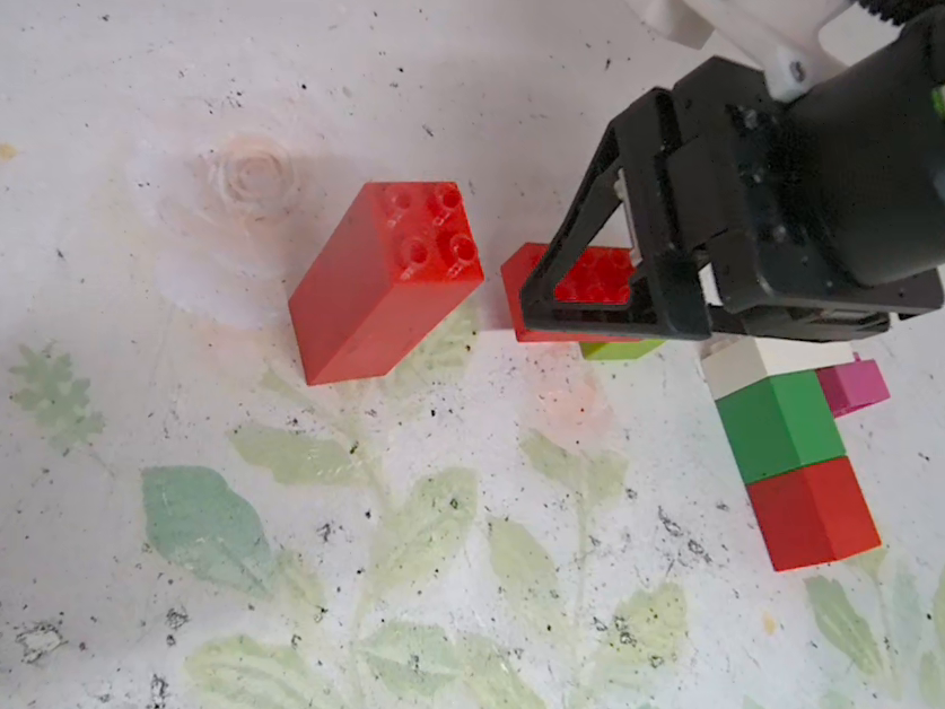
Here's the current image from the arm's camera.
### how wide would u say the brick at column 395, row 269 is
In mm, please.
42

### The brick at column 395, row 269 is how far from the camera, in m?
0.21

